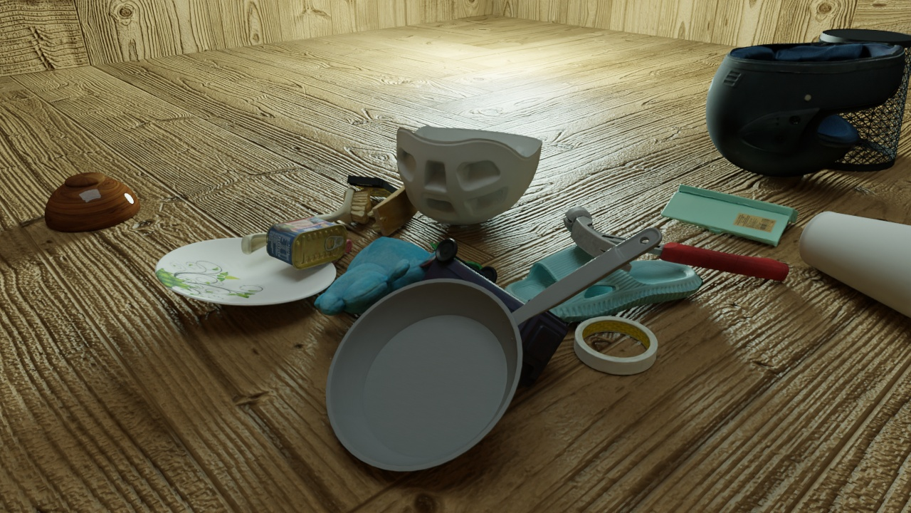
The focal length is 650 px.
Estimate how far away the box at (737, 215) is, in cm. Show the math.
Opposite edges: (669, 200), (786, 228)
Actual span ~ 19.8 cm
Span in pixels = sqrt((786 - 669)**2 + (228 - 200)**2) = 120 px
Distance = focal length * actual span / span in pixels = 650 * 19.8 / 120 = 107.2 cm
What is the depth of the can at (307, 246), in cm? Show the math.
Opposite edges: (266, 250), (347, 235)
Actual span ~ 11.5 cm
Span in pixels = sqrt((347 - 266)**2 + (250 - 235)**2) = 82 px
Distance = focal length * actual span / span in pixels = 650 * 11.5 / 82 = 91.2 cm
